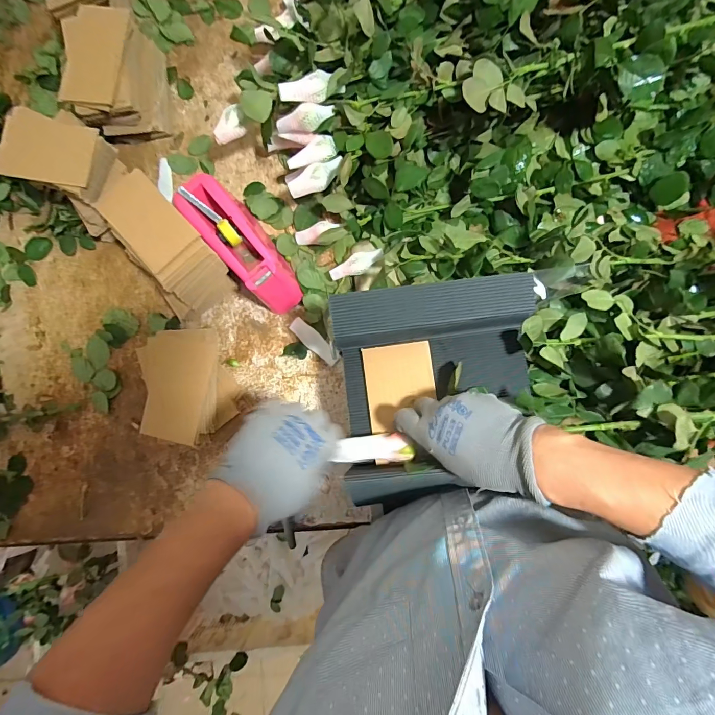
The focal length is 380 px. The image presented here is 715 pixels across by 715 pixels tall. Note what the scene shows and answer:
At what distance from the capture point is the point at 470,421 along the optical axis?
1.129 ft

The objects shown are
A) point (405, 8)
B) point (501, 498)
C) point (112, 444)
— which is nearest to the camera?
point (501, 498)

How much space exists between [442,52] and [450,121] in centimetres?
7.7

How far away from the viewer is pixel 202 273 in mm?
532

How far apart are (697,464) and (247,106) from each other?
65.9cm

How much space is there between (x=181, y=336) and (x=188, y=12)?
575 millimetres

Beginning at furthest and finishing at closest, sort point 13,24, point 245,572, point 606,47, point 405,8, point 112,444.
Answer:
point 245,572
point 13,24
point 112,444
point 405,8
point 606,47

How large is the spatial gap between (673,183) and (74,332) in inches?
36.05

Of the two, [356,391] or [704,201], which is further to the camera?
[704,201]

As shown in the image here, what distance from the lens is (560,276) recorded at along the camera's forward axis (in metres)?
0.444

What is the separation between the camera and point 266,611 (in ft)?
3.559

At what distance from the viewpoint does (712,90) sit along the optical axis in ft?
1.811

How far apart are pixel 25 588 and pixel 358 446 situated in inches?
65.22

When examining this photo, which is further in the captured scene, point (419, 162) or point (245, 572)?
point (245, 572)

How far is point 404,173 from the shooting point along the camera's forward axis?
19.88 inches

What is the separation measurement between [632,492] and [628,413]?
16.1 cm

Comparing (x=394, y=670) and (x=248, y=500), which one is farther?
(x=248, y=500)

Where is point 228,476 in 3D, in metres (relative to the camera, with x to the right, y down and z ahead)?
(-0.107, 0.098, 0.315)

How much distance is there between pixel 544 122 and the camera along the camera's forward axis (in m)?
0.560

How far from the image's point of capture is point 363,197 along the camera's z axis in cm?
59.1

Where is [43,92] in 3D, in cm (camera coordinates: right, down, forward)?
(-54.8, -46.2, 66.4)

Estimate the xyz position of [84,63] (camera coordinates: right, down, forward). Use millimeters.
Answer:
(-397, -428, 554)

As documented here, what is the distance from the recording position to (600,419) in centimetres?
42.1
